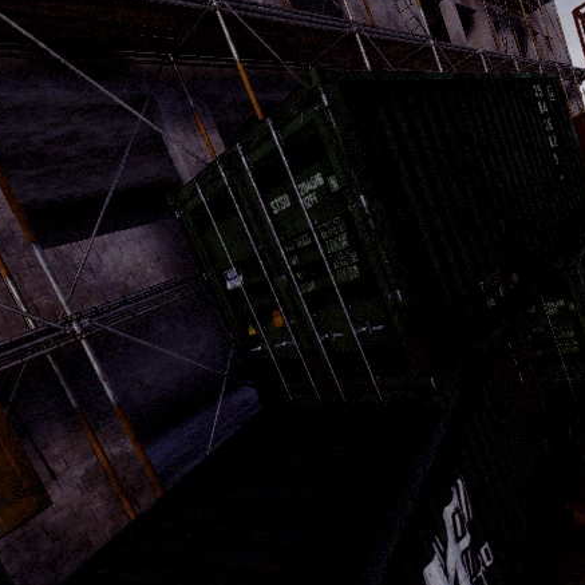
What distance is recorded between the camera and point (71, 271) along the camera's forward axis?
658 cm

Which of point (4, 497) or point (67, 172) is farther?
point (67, 172)

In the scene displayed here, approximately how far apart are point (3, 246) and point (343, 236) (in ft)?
16.6

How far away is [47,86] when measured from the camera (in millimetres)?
6982

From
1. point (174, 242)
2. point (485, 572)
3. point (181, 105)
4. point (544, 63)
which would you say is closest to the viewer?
point (485, 572)

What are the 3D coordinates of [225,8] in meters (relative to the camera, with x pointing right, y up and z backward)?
(-1.05, 4.57, -7.33)

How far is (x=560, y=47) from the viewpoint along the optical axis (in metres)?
33.1

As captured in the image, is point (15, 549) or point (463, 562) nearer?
point (463, 562)

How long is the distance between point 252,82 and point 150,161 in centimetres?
460

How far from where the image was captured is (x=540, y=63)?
814 inches

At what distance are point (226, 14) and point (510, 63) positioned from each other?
16.8 meters

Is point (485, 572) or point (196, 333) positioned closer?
point (485, 572)

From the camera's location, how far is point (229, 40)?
7.24 meters

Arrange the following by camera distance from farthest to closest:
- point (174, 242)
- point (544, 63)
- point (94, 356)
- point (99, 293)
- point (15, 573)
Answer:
point (544, 63) → point (174, 242) → point (99, 293) → point (15, 573) → point (94, 356)

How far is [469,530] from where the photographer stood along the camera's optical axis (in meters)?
2.97

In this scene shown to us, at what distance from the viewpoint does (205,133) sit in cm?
840

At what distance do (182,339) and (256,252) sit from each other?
41.9 feet

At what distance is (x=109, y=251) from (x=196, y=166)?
2472 mm

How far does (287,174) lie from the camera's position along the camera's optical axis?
3613 mm

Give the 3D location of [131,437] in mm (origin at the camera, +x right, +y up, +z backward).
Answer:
(-1785, -1643, -4870)

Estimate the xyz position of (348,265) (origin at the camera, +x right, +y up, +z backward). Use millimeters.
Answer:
(468, 205, -3467)

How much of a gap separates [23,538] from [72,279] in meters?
3.46

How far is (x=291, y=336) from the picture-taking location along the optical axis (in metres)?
4.28
